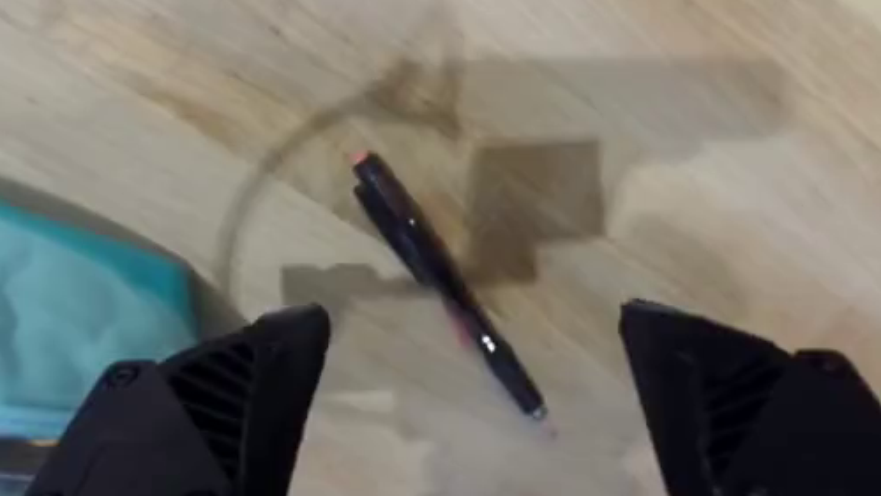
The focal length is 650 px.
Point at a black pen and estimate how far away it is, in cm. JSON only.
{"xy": [394, 212], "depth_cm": 25.1}
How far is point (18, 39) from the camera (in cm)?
23.5
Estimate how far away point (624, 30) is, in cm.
25.3
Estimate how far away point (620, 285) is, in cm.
27.7
